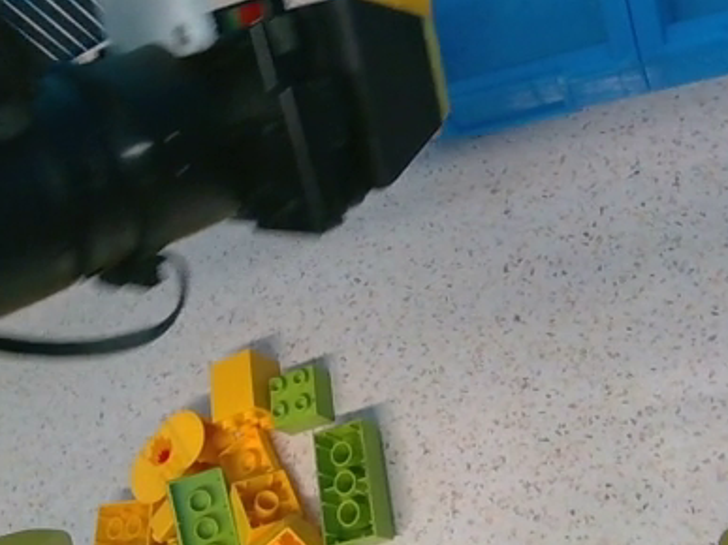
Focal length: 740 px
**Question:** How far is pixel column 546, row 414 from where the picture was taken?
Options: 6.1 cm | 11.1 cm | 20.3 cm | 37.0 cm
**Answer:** 37.0 cm

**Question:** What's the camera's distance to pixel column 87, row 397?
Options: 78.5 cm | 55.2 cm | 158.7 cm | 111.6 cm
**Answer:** 55.2 cm

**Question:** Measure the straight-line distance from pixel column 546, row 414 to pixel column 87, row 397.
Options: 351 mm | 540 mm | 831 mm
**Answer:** 351 mm

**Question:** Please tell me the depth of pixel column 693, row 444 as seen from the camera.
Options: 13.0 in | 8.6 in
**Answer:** 13.0 in

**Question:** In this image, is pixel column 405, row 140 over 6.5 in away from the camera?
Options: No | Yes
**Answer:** Yes

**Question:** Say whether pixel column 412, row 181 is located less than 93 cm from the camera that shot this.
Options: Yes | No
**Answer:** Yes

